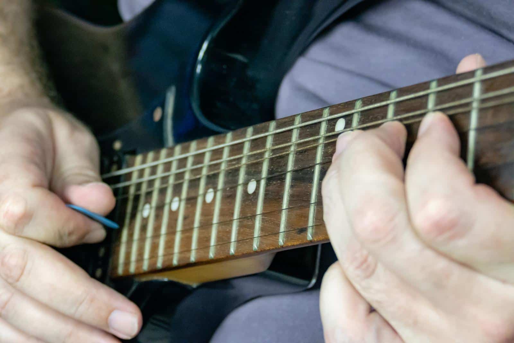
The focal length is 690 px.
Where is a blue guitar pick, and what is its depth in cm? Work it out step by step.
Location: (95, 216)
Edges: (67, 204), (119, 228)
Size in pixels = √((119 − 67)² + (228 − 204)²) = 57 px
Real size ≈ 2.5 cm
Depth = focal length × real size ÷ size in pixels = 690 × 2.5 ÷ 57 = 30.3 cm
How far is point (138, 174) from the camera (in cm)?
31.5
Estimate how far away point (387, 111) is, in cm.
22.4
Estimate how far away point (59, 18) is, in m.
0.389
